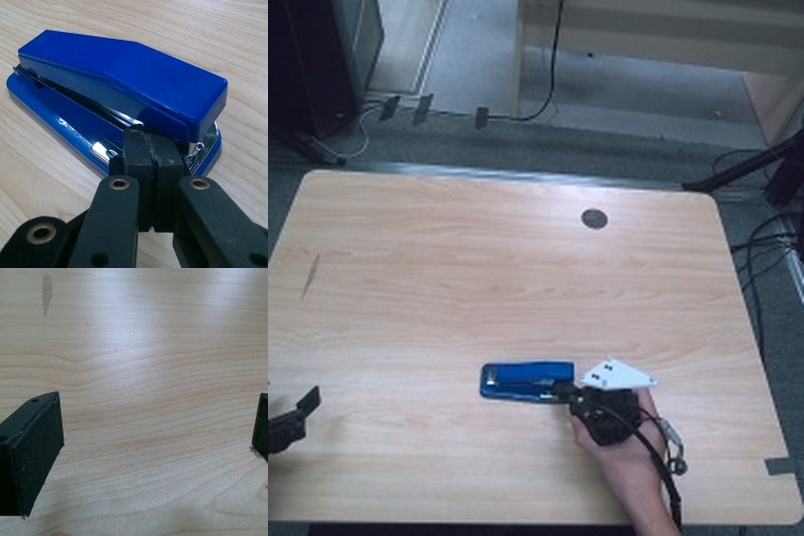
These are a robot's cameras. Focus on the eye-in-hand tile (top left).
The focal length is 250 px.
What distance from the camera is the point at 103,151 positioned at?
0.11 meters

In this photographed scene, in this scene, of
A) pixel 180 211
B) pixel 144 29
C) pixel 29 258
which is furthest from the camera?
pixel 144 29

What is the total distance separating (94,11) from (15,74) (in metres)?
0.09

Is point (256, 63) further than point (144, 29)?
No

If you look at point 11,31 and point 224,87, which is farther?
point 11,31

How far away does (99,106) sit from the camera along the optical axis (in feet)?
0.38

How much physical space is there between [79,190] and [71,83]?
2.16 inches

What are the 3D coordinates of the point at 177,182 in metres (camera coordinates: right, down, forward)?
(0.013, 0.015, 0.077)

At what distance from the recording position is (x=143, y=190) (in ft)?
0.26

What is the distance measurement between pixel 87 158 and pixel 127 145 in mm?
46

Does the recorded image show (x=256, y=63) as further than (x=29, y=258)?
Yes

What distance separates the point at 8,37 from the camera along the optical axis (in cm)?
19.9

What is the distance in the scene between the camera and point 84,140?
4.93 inches

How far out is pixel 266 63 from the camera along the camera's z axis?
0.547 ft

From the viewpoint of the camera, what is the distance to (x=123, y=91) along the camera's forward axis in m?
0.09

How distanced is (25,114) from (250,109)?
0.453 ft

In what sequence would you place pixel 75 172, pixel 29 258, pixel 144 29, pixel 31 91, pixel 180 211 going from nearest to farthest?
pixel 29 258 → pixel 180 211 → pixel 75 172 → pixel 31 91 → pixel 144 29

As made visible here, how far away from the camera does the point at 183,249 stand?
0.07m

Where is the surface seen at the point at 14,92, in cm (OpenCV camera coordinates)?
(-7.8, -2.7, 15.6)

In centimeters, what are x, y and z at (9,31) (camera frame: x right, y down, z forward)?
(-10.6, -8.7, 20.4)

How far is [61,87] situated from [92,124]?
0.03m

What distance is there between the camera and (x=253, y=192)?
4.77 inches

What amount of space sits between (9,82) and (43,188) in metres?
0.08
